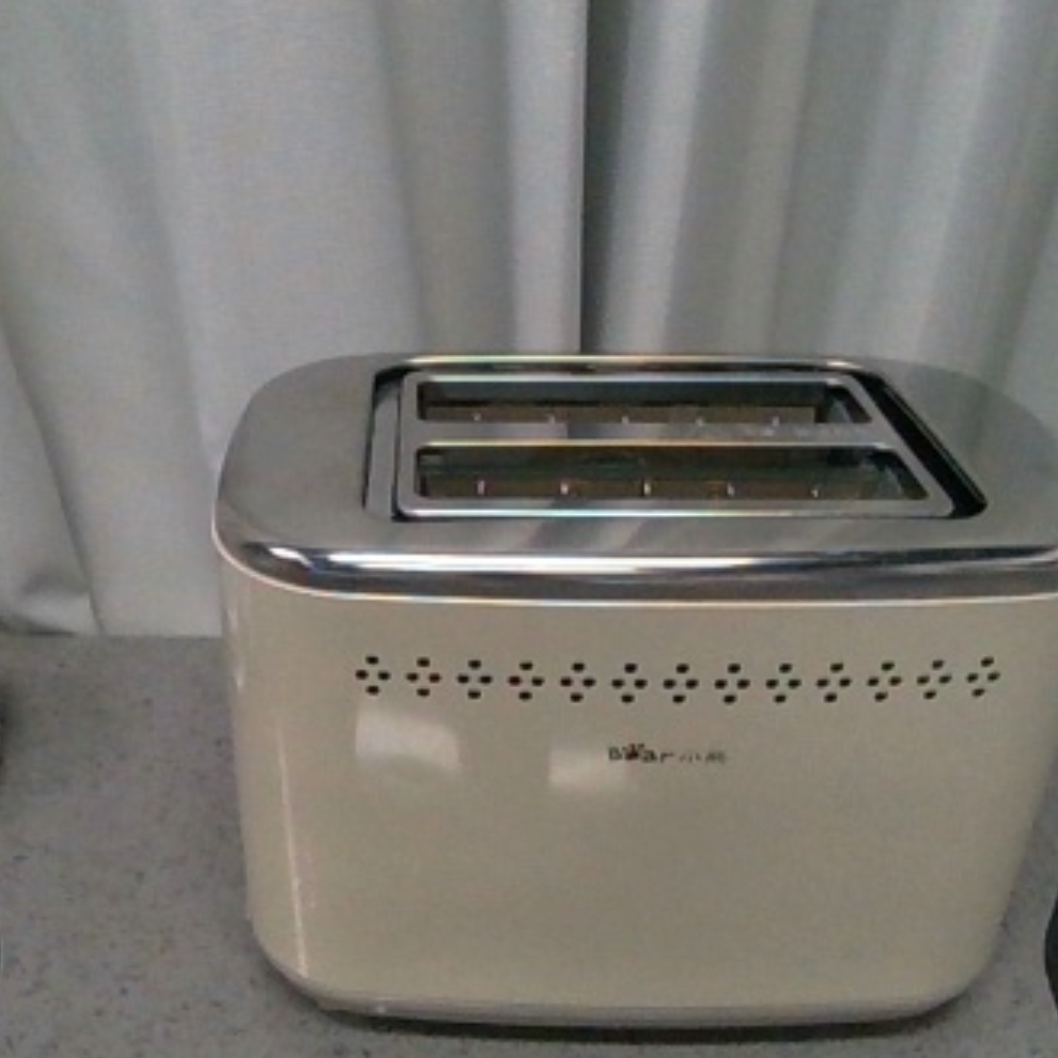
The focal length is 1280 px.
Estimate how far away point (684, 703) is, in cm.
33.4
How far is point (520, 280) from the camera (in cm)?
54.1
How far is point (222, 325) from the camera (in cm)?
53.3
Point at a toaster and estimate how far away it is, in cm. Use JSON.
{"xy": [665, 700], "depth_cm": 33.4}
